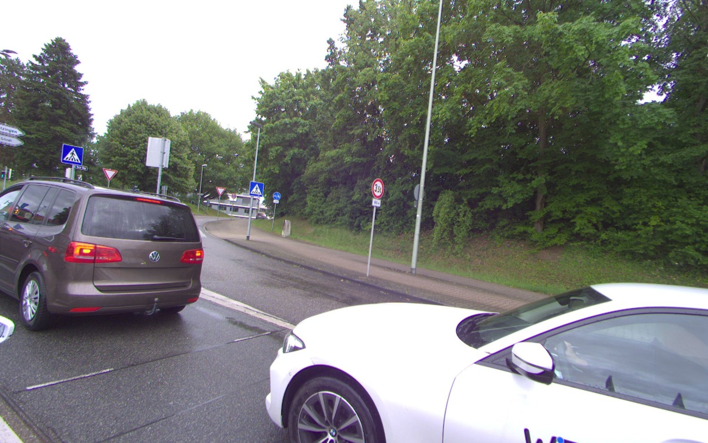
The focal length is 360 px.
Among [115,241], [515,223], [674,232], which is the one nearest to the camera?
[115,241]

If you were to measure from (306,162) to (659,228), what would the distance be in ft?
86.4

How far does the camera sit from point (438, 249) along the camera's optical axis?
18242 mm

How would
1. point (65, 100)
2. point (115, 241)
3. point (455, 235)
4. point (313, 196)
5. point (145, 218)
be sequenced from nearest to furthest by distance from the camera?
1. point (115, 241)
2. point (145, 218)
3. point (455, 235)
4. point (313, 196)
5. point (65, 100)

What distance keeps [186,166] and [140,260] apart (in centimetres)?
5579

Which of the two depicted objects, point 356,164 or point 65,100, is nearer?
point 356,164

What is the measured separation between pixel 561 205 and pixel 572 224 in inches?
53.6

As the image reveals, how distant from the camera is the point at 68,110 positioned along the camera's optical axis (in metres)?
50.4

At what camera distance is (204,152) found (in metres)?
74.3

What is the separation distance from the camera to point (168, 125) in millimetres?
53929

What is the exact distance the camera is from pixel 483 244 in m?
17.4

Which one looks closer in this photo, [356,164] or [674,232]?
[674,232]

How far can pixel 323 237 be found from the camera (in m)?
23.7

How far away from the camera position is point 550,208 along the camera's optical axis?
50.2 ft

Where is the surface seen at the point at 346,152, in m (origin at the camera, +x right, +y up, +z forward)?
(-0.52, 4.57, 21.82)

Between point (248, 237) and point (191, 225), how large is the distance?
59.3ft

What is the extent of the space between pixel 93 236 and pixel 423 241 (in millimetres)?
16704

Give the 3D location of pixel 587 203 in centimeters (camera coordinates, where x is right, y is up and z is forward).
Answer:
(965, 112, 1516)

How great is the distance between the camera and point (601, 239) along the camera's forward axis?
14.5 meters

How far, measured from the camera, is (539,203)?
15782 mm

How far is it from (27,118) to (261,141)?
41.4 metres

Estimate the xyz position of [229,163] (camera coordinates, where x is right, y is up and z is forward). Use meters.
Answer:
(-26.79, 13.95, 77.49)
